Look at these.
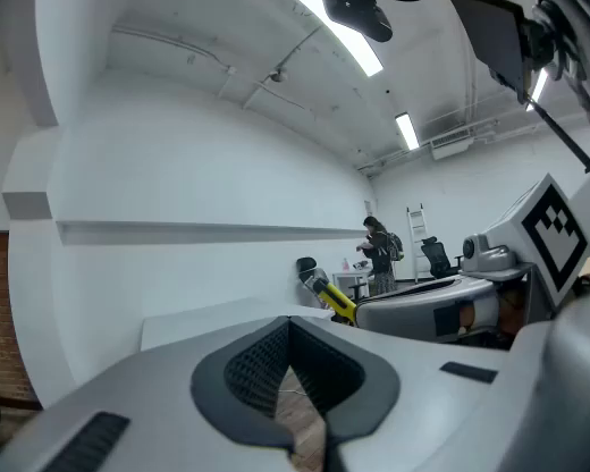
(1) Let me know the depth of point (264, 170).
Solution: Estimated at 1.80 meters.
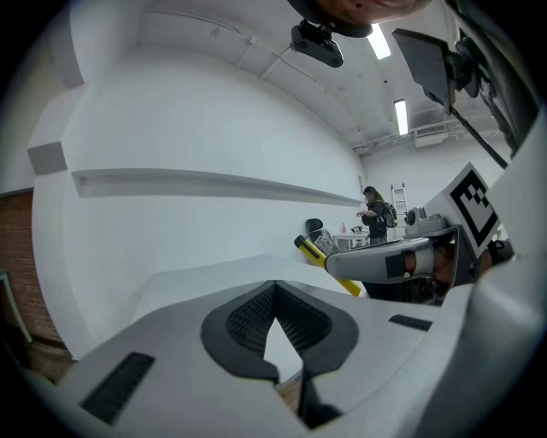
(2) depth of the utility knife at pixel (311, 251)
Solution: It's roughly 0.14 meters from the lens.
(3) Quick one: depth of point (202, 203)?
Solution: Around 0.93 meters.
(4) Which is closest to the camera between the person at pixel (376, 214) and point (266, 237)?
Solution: It looks like point (266, 237) is nearer.
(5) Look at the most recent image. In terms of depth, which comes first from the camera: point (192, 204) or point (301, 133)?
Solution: It looks like point (192, 204) is nearer.
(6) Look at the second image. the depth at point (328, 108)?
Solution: The camera is 1.74 meters from point (328, 108).
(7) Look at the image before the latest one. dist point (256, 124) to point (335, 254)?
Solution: Straight line: 2.14 meters.
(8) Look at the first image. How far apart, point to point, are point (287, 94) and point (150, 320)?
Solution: 2.76 meters or so.
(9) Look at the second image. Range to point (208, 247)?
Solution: Approximately 0.93 meters.
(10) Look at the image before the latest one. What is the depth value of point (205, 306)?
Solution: Looks like 1.27 meters.
